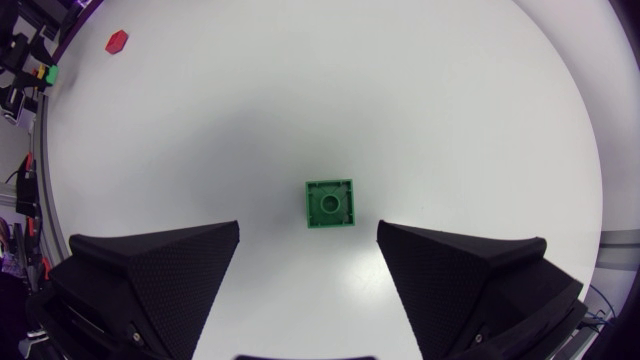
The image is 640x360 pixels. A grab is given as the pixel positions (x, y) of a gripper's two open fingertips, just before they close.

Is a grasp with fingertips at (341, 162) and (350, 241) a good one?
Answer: Yes

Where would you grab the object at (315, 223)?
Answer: [[293, 205], [365, 201]]

